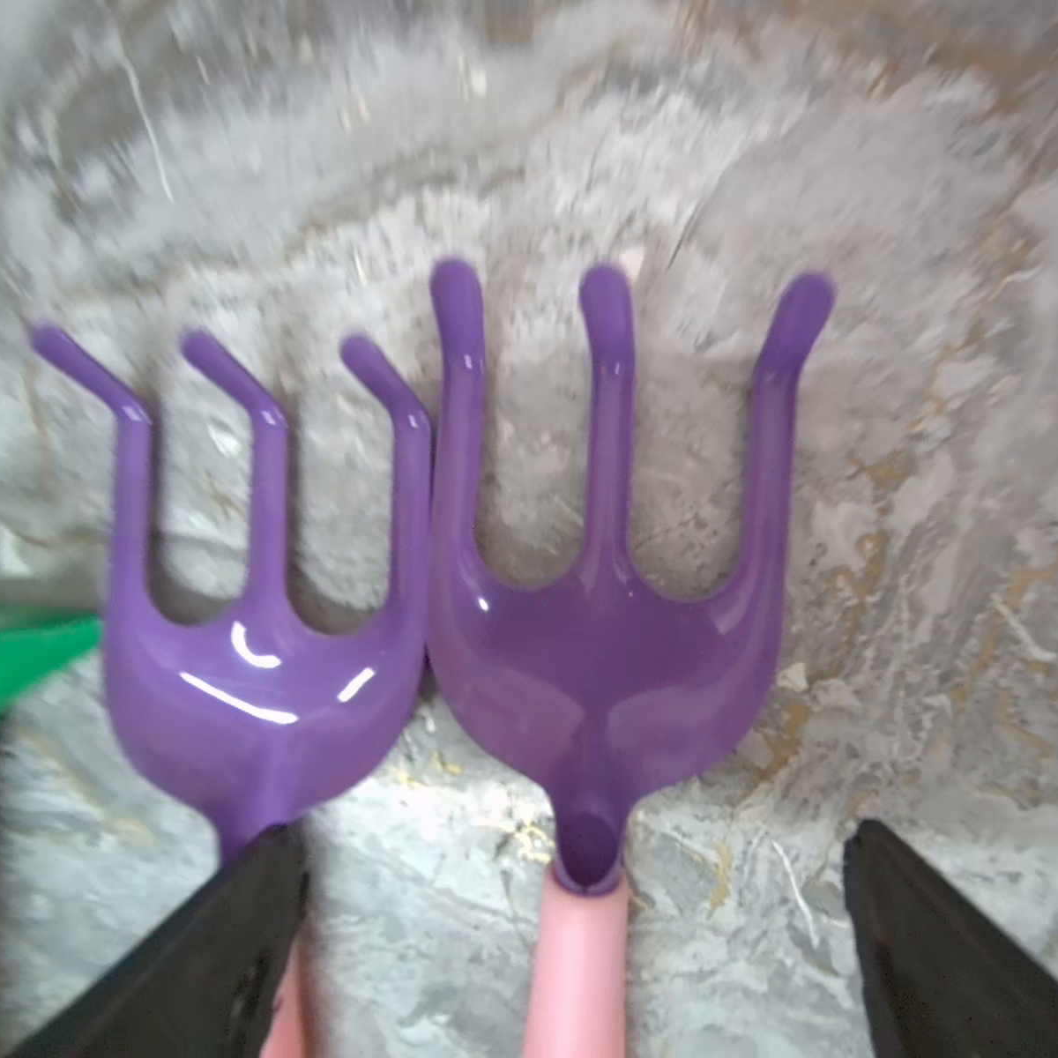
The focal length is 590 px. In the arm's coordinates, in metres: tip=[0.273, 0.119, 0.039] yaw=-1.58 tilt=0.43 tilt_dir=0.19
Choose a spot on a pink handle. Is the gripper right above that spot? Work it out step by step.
Pink handle: pixel (573, 942)
Where the gripper would land: (592, 788)
Error right in the picture ~ -0.003 m
Error up in the picture ~ -0.025 m
Picture right, in the arm's axes = (cos(yaw), sin(yaw)) = (cos(-1.58), sin(-1.58)) = (-0.009, -1.000)
Picture up, in the arm's axes = (-sin(yaw), cos(yaw)) = (1.000, -0.009)
Move = error right * picture right + error up * picture up = -0.003 * (-0.009, -1.000) + (-0.025) * (1.000, -0.009) = (-0.025, 0.003) m
Target = tip + move = (0.273, 0.119) + (-0.025, 0.003) = (0.248, 0.122) m
Distance to move = sqrt((-0.025)**2 + 0.003**2) = 0.025 m
Lined up (within 0.02 m)? 0.025 >= 0.02, so no
